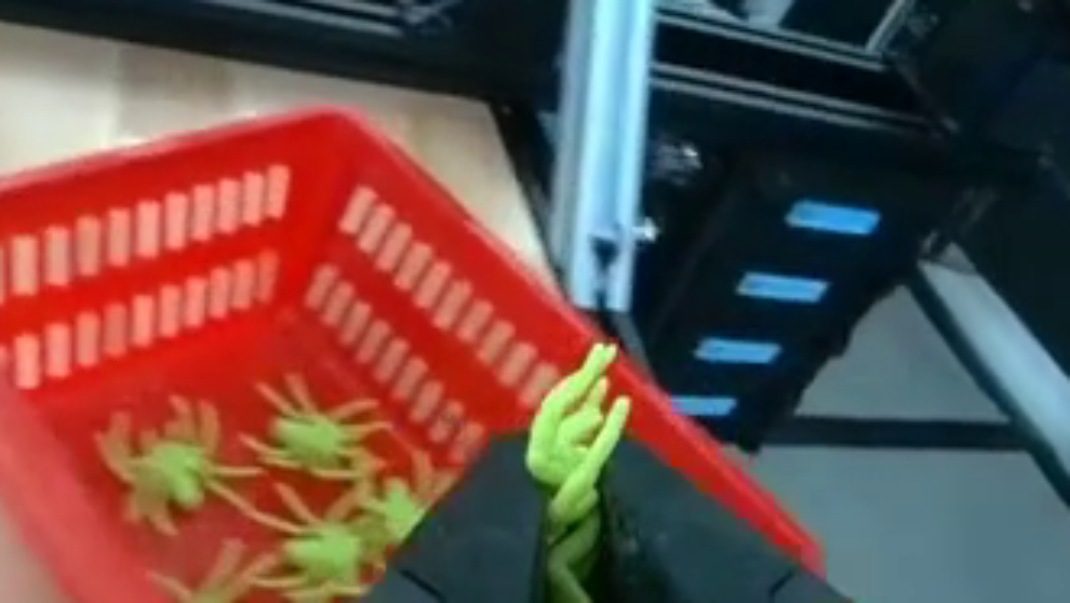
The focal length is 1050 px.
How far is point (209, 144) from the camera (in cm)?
22.8
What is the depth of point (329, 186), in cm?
25.7
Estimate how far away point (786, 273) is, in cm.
47.9
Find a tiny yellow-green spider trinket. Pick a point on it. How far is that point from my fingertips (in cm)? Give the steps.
Where the fingertips would meet: pixel (568, 491), depth ≈ 11.0 cm
Tiny yellow-green spider trinket: pixel (173, 471), depth ≈ 22.6 cm
Ahead = object depth − fingertip depth = 22.6 − 11.0 = 11.6 cm
Right of the fingertips ≈ -7.4 cm
Down from the fingertips ≈ 1.6 cm
Distance = √(ahead² + right² + down²) = √(11.6² + (-7.4)² + 1.6²) = 13.9 cm
